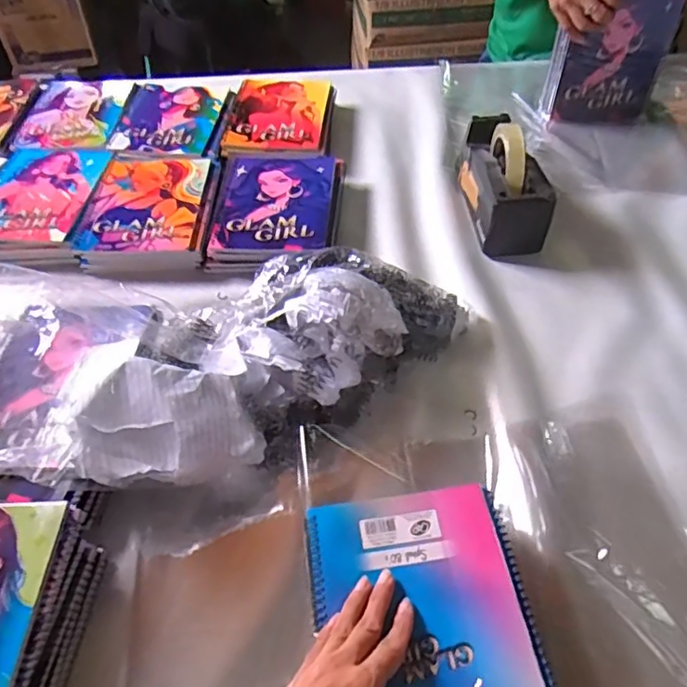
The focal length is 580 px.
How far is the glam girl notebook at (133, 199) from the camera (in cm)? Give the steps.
Edge pixels: (73, 248), (211, 162)
Actual size ≈ 22.5 cm
Size in pixels = √((211 - 73)² + (248 - 162)²) = 163 px
Depth = focal length × actual size / size in pixels = 580 × 22.5 / 163 = 80.1 cm
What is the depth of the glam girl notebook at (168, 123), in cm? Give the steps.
Edge pixels: (108, 148), (229, 89)
Actual size ≈ 21.4 cm
Size in pixels = √((229 - 108)² + (148 - 89)²) = 135 px
Depth = focal length × actual size / size in pixels = 580 × 21.4 / 135 = 91.9 cm
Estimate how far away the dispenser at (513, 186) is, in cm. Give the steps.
Edge pixels: (479, 115), (528, 254)
Actual size ≈ 19.5 cm
Size in pixels = √((528 - 479)² + (254 - 115)²) = 147 px
Depth = focal length × actual size / size in pixels = 580 × 19.5 / 147 = 76.9 cm
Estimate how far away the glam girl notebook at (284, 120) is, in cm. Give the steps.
Edge pixels: (227, 119), (329, 119)
Actual size ≈ 16.3 cm
Size in pixels = 329 - 227 = 102 px
Depth = focal length × actual size / size in pixels = 580 × 16.3 / 102 = 92.7 cm
